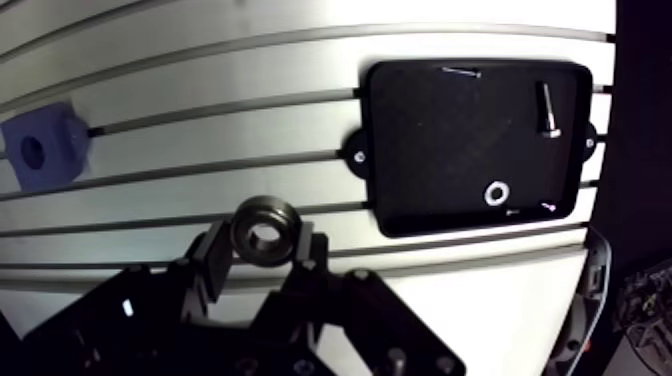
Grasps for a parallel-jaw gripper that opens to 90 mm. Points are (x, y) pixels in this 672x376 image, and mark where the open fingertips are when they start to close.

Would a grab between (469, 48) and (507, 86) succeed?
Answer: No

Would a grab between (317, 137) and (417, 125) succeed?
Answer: Yes

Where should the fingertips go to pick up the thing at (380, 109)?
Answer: [[488, 46], [488, 89]]

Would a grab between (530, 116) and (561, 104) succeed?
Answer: Yes

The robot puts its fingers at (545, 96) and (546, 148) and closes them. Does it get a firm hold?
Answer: No

